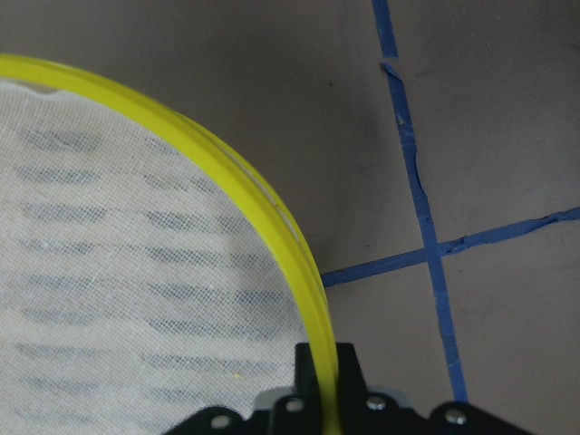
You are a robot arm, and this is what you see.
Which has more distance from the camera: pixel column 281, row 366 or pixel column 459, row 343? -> As for pixel column 459, row 343 and pixel column 281, row 366, the farther away is pixel column 459, row 343.
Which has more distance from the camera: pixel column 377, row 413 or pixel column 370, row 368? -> As for pixel column 370, row 368 and pixel column 377, row 413, the farther away is pixel column 370, row 368.
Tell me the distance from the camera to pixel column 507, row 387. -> The picture puts pixel column 507, row 387 at a depth of 0.308 m.
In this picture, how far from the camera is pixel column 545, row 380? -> Pixel column 545, row 380 lies at roughly 0.310 m from the camera.
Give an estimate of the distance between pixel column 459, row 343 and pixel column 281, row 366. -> Pixel column 459, row 343 and pixel column 281, row 366 are 0.191 m apart.
